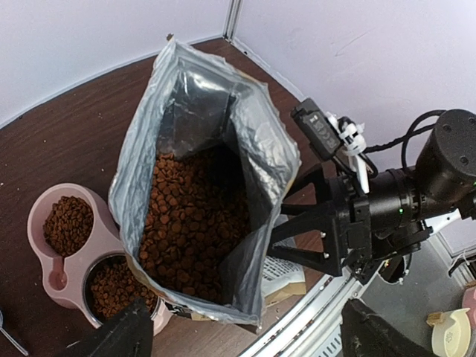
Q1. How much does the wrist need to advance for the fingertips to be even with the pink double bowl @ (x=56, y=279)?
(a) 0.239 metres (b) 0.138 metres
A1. b

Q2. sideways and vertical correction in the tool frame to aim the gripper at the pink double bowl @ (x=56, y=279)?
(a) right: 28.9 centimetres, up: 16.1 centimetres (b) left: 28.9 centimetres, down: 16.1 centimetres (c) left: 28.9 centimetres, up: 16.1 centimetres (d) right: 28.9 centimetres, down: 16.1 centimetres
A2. b

